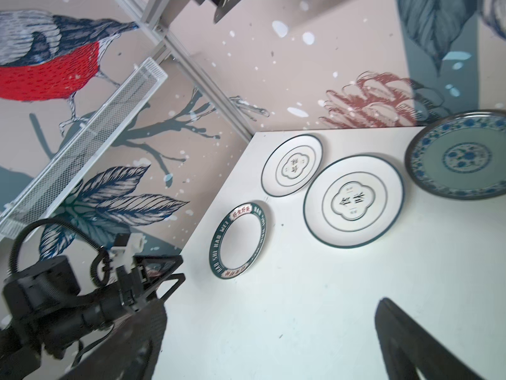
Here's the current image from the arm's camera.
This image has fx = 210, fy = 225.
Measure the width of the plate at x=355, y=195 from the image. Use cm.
17.8
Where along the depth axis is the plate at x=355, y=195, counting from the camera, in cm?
39.2
